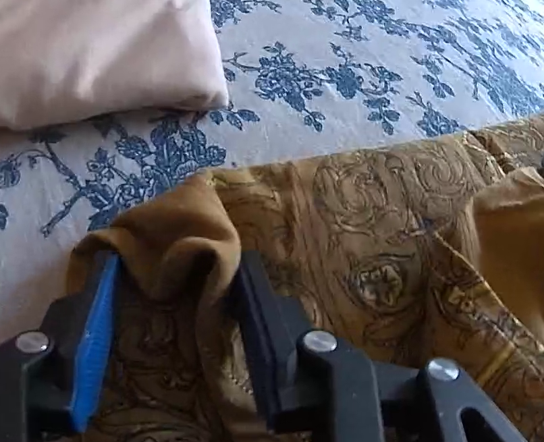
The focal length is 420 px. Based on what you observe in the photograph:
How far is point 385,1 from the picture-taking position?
0.853ft

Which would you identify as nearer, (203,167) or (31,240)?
(31,240)

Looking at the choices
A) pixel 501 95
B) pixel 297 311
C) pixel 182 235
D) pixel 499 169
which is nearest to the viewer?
pixel 297 311

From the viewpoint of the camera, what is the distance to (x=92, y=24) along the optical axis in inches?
5.81

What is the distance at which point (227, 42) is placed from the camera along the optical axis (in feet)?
0.66

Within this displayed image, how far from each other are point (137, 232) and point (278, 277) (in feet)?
0.15

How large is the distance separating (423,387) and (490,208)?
3.60 inches

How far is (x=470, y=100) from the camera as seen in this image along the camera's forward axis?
21.7 cm

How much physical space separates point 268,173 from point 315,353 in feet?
0.28

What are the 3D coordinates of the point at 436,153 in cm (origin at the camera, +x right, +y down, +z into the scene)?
(7.4, -2.7, 17.2)

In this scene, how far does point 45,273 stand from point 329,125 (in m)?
0.13

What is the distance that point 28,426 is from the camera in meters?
0.05

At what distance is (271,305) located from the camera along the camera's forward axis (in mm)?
94

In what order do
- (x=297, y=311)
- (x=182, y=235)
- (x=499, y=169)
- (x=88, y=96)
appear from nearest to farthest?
1. (x=297, y=311)
2. (x=182, y=235)
3. (x=88, y=96)
4. (x=499, y=169)

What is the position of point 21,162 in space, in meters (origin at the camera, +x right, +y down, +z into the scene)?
(-0.096, -0.021, 0.139)

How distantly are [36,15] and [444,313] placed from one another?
19.1 centimetres

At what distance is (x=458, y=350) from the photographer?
11.0 centimetres

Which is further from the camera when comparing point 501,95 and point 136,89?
point 501,95

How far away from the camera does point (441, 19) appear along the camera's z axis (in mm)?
264

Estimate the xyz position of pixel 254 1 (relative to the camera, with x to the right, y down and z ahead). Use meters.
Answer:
(-0.006, -0.132, 0.228)

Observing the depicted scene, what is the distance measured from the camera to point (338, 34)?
224 mm

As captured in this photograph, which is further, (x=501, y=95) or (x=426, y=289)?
(x=501, y=95)

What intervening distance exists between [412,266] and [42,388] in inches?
4.77
